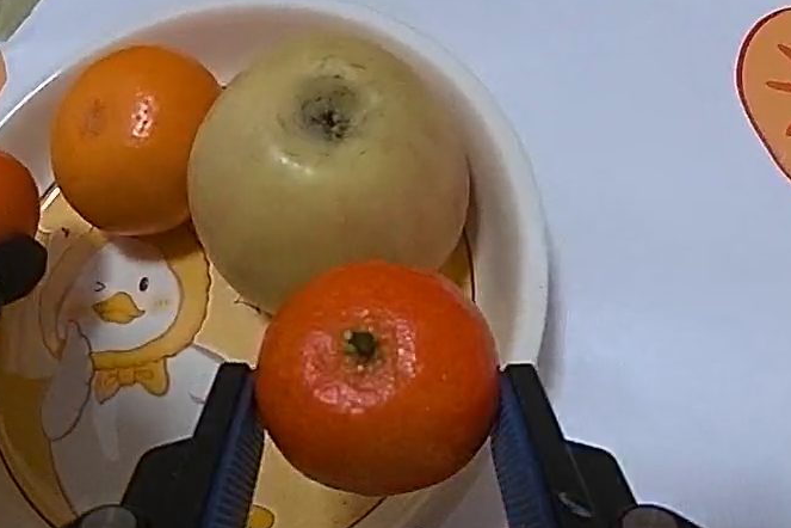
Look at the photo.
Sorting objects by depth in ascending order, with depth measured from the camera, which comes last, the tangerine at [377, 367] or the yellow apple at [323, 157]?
the yellow apple
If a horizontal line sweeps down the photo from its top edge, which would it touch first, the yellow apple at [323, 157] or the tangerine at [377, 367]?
the yellow apple
